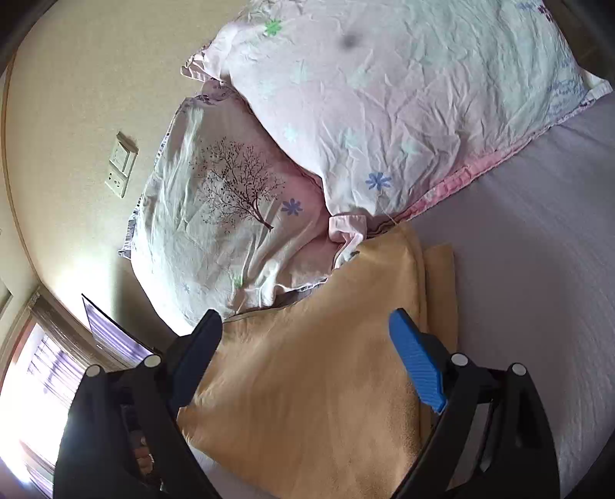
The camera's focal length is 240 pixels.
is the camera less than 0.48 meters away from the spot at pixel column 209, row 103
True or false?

True

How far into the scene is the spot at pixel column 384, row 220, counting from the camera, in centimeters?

26.7 centimeters, roughly.

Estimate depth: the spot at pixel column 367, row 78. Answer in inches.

6.1 inches from the camera.

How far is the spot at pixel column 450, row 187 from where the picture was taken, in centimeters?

I'd estimate 22.2 centimeters.

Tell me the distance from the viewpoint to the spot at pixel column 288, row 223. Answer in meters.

0.300 meters or so.

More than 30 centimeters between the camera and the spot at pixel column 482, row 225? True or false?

False

